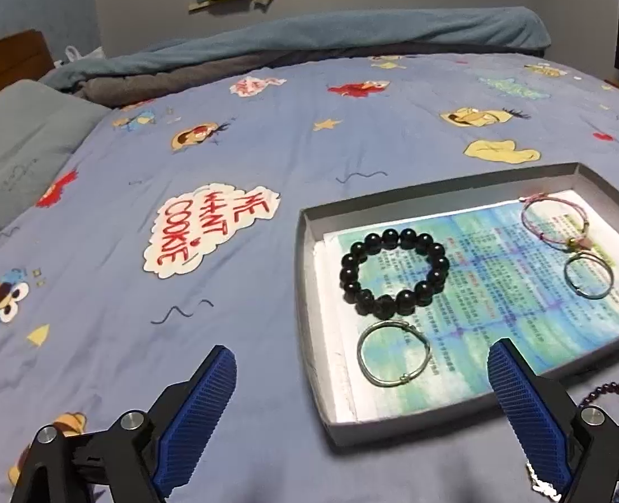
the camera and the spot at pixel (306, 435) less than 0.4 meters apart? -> Yep.
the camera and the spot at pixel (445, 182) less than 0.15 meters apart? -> Nope.
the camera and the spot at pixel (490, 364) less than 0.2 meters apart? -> Yep.
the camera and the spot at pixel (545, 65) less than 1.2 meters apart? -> Yep.
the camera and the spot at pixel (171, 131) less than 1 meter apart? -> Yep.
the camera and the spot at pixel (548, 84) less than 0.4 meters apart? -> Nope.
